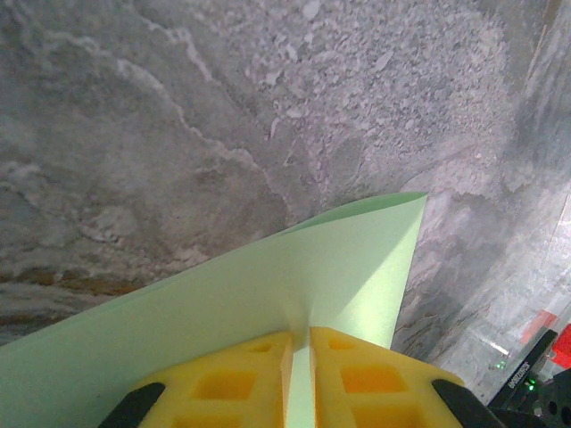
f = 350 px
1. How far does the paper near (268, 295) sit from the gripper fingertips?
roughly 1 inch
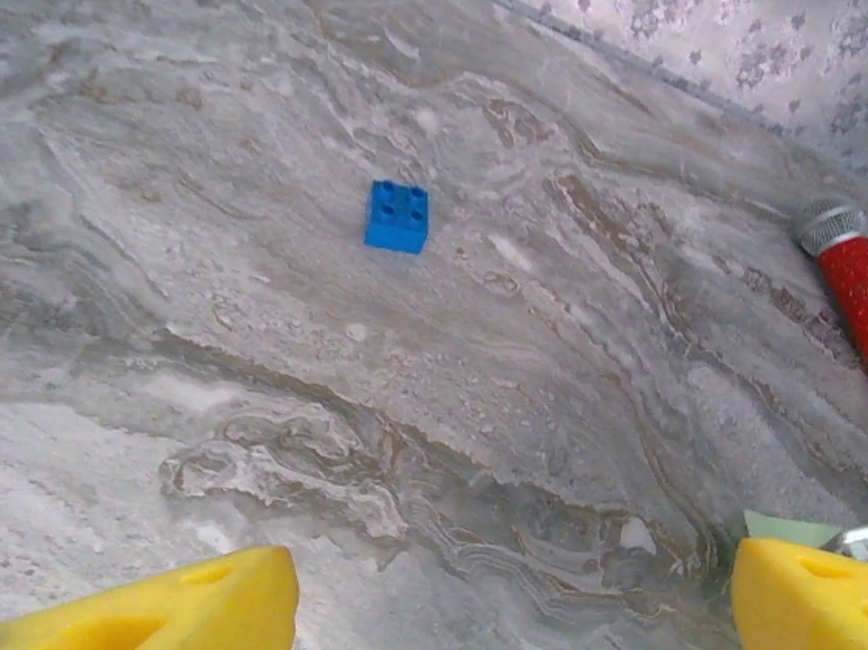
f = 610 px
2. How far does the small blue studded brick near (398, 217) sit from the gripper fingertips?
roughly 10 inches
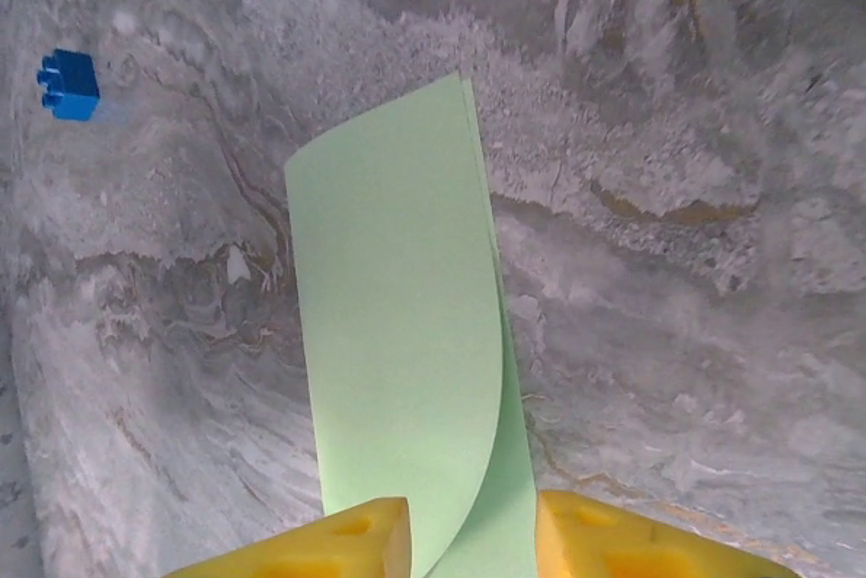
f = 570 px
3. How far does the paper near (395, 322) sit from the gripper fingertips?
roughly 4 inches
